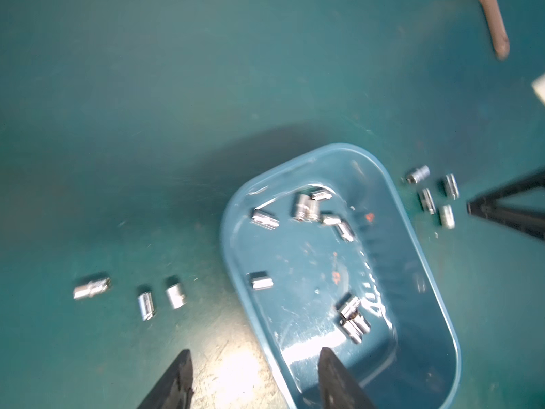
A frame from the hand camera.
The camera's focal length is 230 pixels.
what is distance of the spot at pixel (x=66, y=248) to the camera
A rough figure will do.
About 191 mm
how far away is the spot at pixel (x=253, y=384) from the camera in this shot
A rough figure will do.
About 222 mm
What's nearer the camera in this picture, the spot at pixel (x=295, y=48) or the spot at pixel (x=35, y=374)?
The spot at pixel (x=35, y=374)
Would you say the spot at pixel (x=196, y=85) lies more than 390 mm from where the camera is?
No
